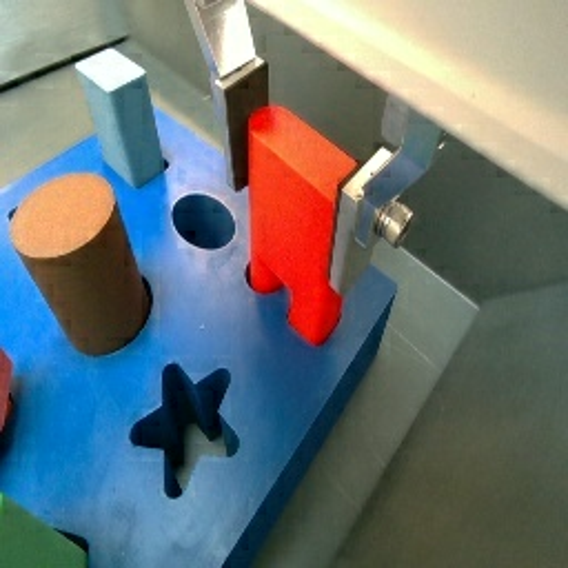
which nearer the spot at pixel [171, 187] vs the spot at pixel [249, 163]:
The spot at pixel [249, 163]
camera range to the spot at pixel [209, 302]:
17.8 cm
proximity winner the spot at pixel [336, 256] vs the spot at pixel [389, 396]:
The spot at pixel [336, 256]
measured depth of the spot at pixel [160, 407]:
15.0 cm
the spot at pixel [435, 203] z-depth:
24.6 cm
